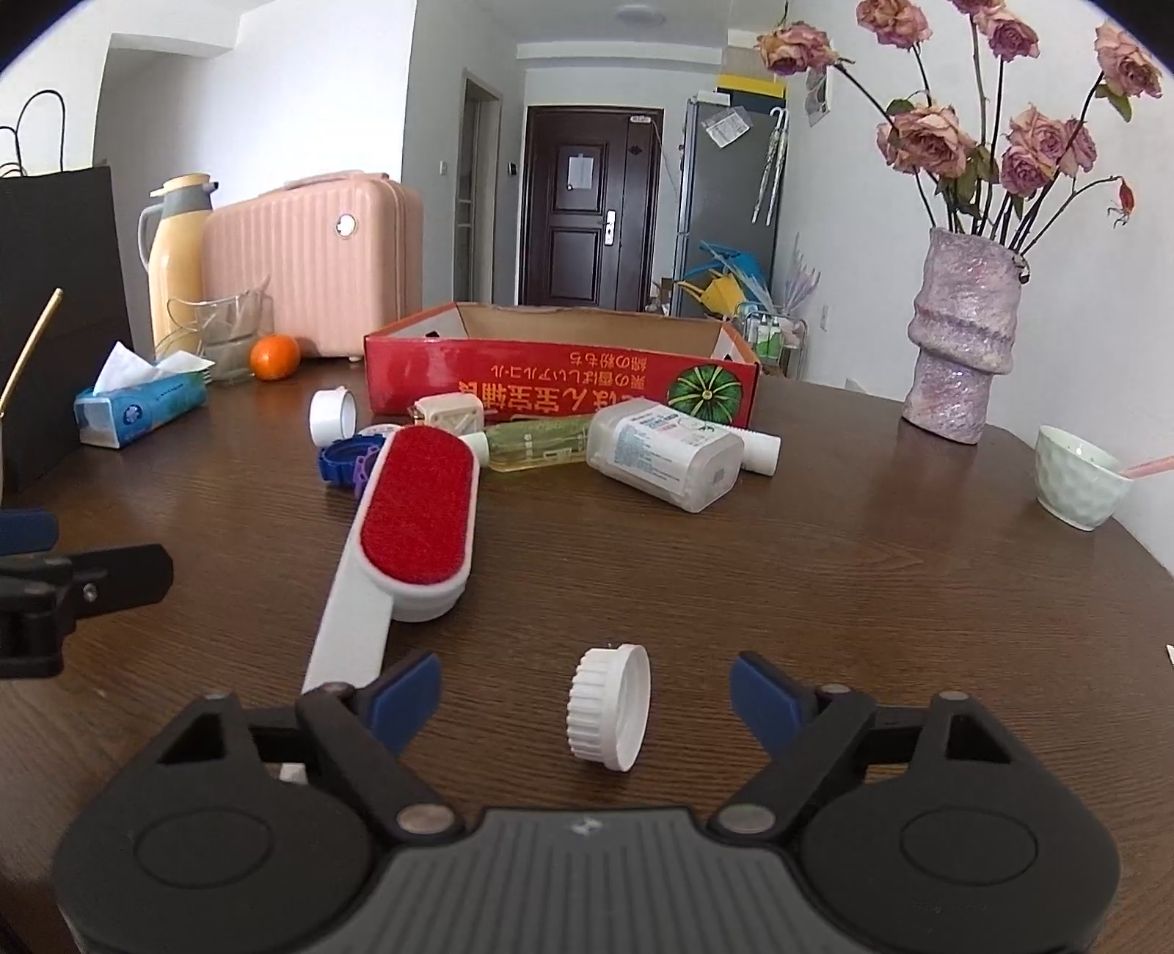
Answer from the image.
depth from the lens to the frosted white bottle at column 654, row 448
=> approximately 12.7 in
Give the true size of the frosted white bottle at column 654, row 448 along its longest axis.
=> approximately 3.9 in
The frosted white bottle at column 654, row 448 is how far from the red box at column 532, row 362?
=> approximately 5.9 in
